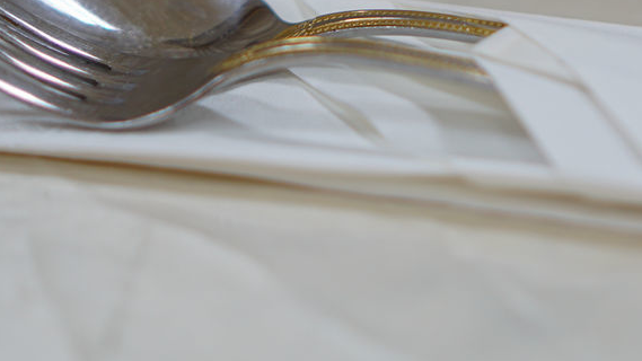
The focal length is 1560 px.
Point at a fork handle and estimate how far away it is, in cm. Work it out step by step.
Location: (349, 56)
Edges: (222, 62), (484, 71)
Span in the image = √((484 - 222)² + (71 - 62)²) = 262 px
Real span ≈ 4.9 cm
Distance = focal length × real span / span in the image = 1560 × 4.9 / 262 = 29.2 cm
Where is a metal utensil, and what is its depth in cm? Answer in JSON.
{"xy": [116, 41], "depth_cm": 32.5}
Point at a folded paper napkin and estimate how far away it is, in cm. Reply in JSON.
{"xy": [599, 139], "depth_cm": 27.9}
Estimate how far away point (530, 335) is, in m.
0.258
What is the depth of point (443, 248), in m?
0.277
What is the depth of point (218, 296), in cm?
26.7
